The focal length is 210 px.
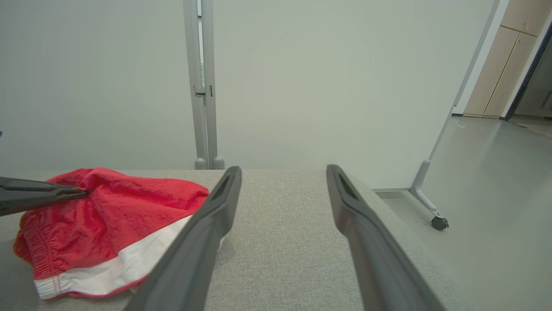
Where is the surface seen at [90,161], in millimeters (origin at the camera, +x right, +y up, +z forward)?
(-619, -27, 691)

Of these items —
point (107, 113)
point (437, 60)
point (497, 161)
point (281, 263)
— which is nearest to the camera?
point (281, 263)

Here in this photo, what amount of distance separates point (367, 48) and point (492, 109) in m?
3.536

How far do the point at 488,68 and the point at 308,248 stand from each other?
3.795m

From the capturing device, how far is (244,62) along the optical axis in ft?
2.138

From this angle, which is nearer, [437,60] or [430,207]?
[437,60]

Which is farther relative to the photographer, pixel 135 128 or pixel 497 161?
pixel 497 161

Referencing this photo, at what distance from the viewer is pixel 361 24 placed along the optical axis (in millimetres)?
650

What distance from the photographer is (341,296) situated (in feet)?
0.779

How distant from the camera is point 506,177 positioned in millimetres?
1333

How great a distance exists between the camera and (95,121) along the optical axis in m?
0.642

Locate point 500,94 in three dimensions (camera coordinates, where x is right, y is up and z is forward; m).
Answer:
(3.122, 0.813, 2.785)

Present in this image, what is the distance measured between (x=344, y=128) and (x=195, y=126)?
0.531 meters

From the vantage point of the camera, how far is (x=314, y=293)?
238 millimetres

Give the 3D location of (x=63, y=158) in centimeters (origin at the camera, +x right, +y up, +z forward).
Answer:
(-69.7, -1.6, 67.1)

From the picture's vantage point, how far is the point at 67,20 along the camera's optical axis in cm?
52.5

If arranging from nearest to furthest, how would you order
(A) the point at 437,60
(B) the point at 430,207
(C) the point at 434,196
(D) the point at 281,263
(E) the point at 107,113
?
(D) the point at 281,263 < (E) the point at 107,113 < (A) the point at 437,60 < (B) the point at 430,207 < (C) the point at 434,196

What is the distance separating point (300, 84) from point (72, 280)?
67.9 centimetres

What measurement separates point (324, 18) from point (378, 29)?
183 millimetres

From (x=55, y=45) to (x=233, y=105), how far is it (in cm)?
50.5

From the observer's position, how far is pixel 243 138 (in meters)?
0.754

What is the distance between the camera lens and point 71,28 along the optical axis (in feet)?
1.753

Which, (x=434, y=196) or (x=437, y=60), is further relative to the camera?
(x=434, y=196)
